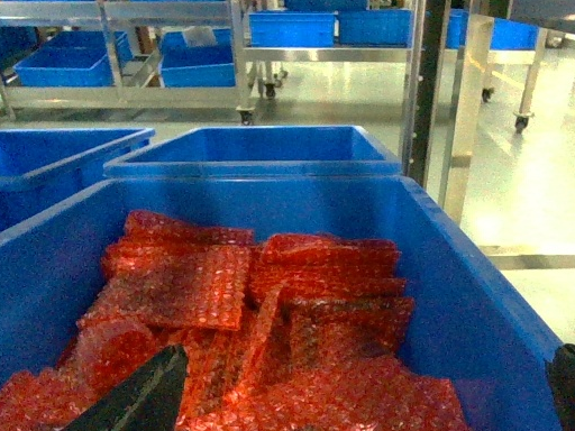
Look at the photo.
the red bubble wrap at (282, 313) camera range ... 38.5 cm.
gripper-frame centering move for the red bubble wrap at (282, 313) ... Left: 4.8 cm and down: 16.5 cm.
